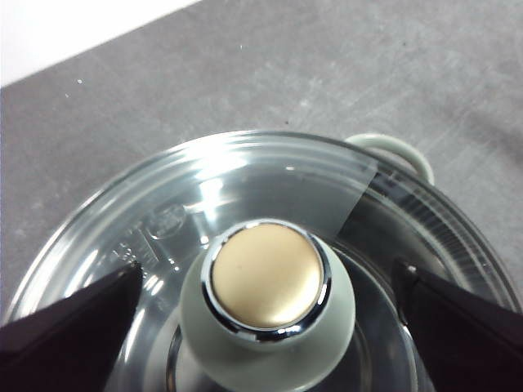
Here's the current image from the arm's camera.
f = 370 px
[request] The distance from the gripper fingertips to the gold-topped knob at x=265, y=282 is what?
[reply] around 5 mm
